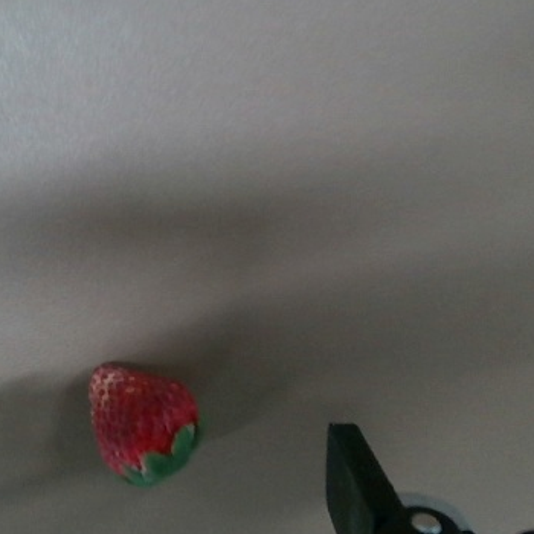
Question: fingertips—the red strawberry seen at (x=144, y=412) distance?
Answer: 0.7 cm

